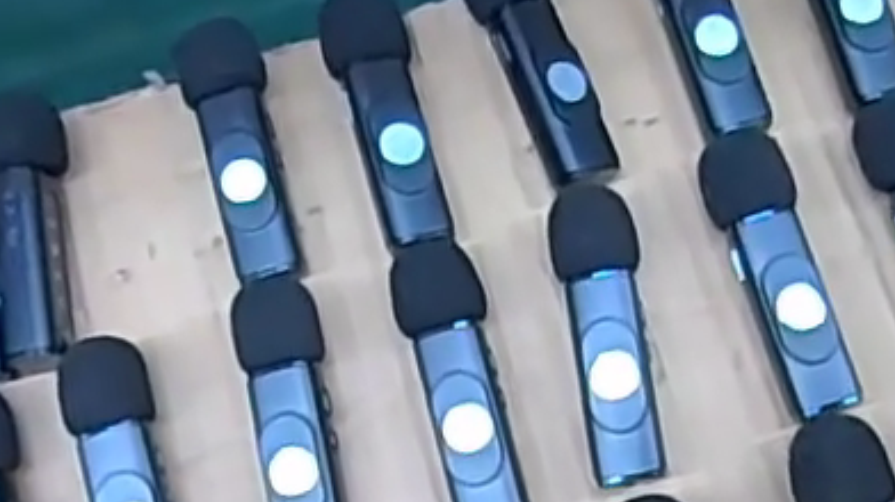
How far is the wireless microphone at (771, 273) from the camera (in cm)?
29.2
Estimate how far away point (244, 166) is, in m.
0.30
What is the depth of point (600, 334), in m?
0.28
